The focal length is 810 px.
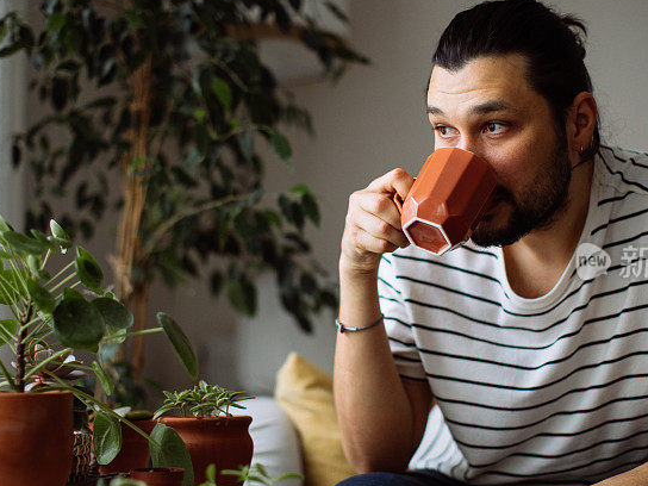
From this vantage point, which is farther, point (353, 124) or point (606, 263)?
point (353, 124)

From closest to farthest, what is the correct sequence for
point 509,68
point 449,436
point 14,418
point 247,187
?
1. point 14,418
2. point 509,68
3. point 449,436
4. point 247,187

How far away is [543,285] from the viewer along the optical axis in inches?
46.7

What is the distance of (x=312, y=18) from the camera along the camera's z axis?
6.80ft

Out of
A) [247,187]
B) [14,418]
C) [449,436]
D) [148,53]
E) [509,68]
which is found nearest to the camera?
[14,418]

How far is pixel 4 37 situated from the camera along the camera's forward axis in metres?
1.50

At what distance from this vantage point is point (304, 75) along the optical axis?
239cm

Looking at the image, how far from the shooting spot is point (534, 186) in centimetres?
108

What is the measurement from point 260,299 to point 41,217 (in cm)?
76

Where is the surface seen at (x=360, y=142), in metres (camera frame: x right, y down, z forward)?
(0.11, -0.31, 2.47)

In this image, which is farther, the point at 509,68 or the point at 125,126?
the point at 125,126

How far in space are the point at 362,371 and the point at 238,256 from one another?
1.10 meters

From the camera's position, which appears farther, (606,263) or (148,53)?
(148,53)

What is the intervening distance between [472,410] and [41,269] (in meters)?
0.67

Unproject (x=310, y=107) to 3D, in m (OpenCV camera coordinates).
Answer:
(-0.04, -0.42, 2.54)

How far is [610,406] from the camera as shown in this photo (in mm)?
1127

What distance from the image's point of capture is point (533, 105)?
1.10m

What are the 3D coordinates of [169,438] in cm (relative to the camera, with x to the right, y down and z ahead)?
(-14, 18, 75)

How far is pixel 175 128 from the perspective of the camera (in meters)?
1.95

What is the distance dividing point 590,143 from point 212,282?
4.42 feet

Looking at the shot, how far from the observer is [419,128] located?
238 cm

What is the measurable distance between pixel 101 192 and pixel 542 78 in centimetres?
145

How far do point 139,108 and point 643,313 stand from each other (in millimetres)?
1347
